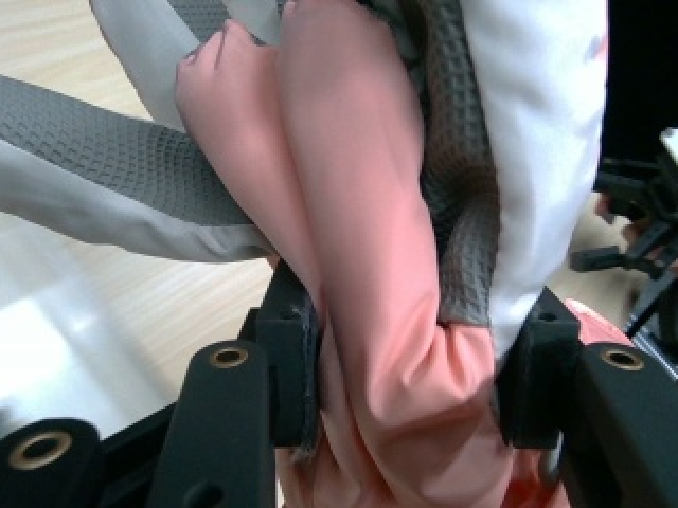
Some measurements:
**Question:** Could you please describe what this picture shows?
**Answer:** A black robotic gripper is holding a bunched-up piece of pink, white and grey fabric above a light wood-look surface.

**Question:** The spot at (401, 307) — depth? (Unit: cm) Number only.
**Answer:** 7.2

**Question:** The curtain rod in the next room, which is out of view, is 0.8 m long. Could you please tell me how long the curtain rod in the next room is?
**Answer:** The curtain rod in the next room is 0.8 m long.

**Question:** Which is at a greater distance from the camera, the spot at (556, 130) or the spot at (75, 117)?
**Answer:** spot at (75, 117)

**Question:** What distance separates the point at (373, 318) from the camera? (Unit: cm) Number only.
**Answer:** 7.2

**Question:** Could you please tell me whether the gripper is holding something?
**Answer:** Yes, the gripper is holding something between its jaws.

